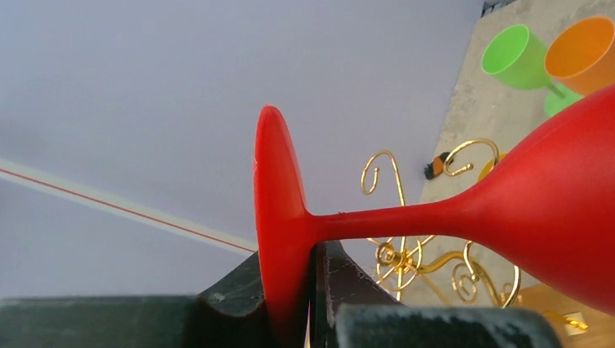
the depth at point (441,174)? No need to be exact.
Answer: 79 cm
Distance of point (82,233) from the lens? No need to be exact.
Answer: 59 cm
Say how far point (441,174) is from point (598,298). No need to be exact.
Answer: 75 cm
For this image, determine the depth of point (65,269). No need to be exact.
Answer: 58 cm
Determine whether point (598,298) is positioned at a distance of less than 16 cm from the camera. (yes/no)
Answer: yes
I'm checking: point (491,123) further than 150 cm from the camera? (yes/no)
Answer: no
